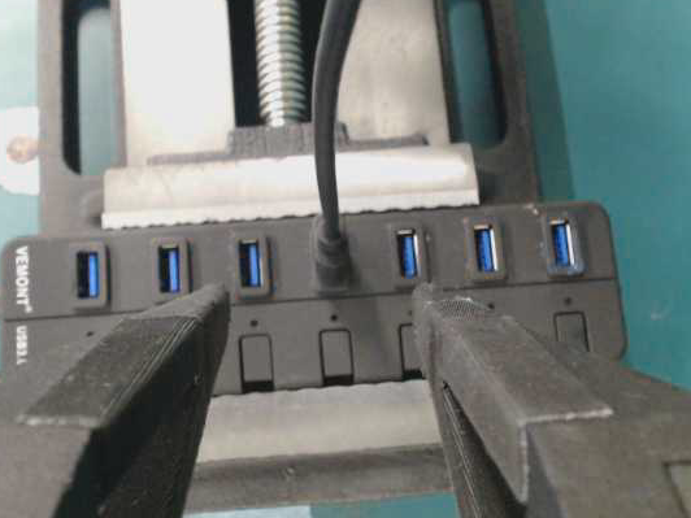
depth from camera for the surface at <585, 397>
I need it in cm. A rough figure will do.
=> about 9 cm
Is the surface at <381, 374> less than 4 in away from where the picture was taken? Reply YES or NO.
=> NO
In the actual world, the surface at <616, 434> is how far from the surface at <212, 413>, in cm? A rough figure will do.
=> about 14 cm
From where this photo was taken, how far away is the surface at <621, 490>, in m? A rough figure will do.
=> about 0.08 m
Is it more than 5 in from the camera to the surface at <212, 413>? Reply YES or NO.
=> YES
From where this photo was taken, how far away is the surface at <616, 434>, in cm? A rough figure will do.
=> about 9 cm
